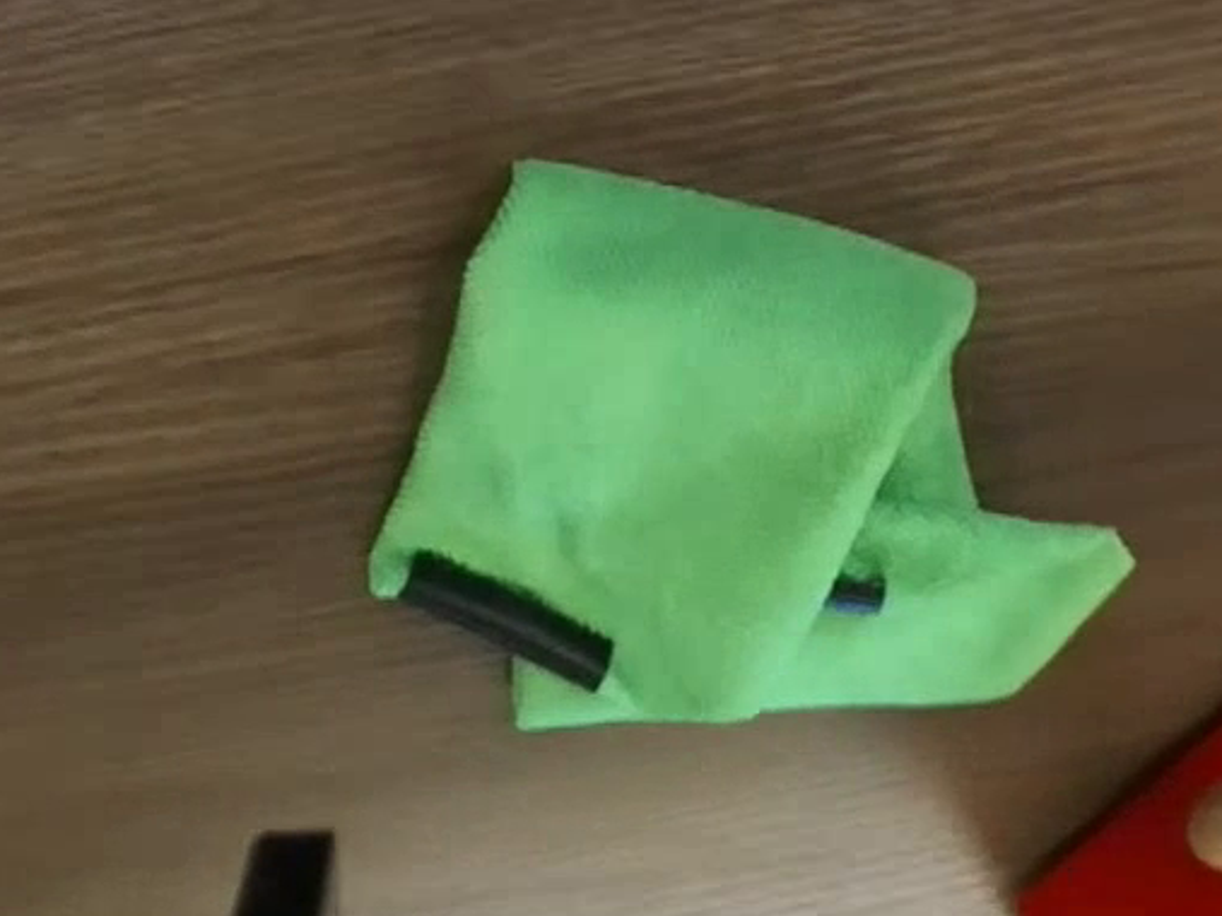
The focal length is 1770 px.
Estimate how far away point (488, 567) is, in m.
0.388
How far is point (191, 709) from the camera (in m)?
0.415
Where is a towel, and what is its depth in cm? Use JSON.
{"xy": [692, 456], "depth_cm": 36.8}
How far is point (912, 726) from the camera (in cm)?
43.9
